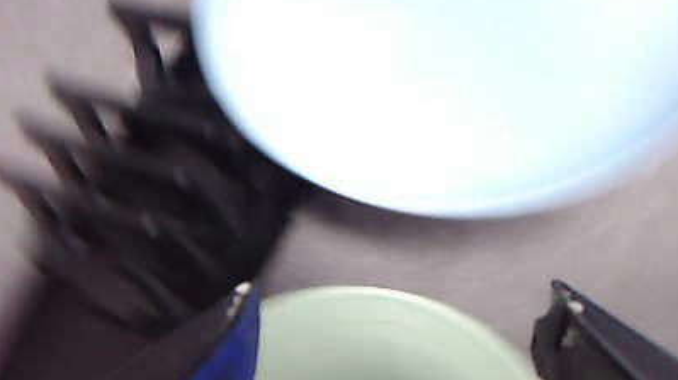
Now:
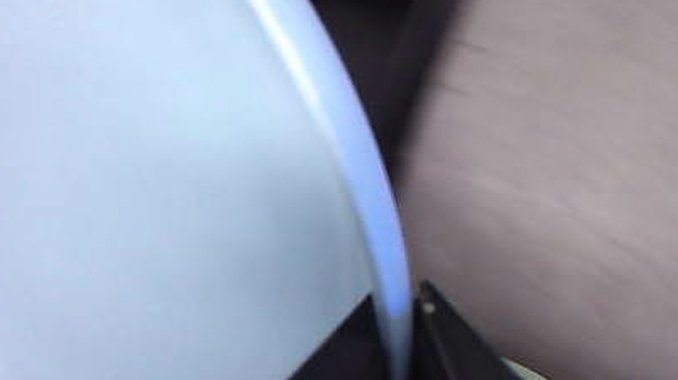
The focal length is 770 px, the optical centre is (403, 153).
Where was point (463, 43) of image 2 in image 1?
hidden
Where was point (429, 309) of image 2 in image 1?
on the gripper
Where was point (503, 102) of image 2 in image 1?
hidden
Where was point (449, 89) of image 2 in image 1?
hidden
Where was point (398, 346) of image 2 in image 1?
on the gripper
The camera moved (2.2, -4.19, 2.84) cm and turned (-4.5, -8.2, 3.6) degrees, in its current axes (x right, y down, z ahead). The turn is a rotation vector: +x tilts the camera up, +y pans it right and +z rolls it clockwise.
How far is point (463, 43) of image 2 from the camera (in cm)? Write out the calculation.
In image 1: hidden, so can't triangulate
Depth by eye ≈ 37.9 cm
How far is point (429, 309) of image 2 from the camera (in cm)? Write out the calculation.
In image 1: it moves with the camera, so can't triangulate
Depth by eye ≈ 11.7 cm
